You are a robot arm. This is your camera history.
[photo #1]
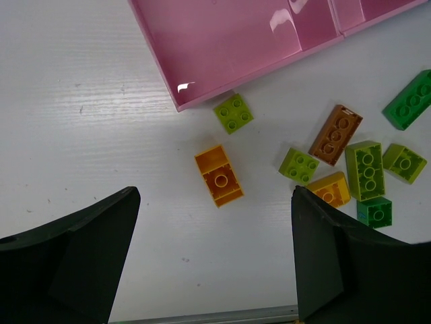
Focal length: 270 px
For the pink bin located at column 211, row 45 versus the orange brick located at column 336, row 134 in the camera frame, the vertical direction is up.
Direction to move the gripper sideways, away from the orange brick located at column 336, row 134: left.
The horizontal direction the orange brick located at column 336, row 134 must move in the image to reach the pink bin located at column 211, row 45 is left.
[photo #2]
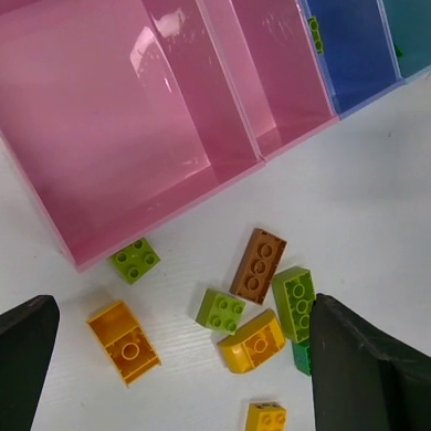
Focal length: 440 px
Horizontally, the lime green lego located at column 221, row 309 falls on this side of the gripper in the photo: right
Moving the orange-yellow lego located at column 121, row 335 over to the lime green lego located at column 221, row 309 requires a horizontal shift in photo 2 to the right.
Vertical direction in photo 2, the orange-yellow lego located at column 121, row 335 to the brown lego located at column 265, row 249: up.
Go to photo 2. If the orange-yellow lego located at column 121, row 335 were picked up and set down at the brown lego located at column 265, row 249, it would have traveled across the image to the right.
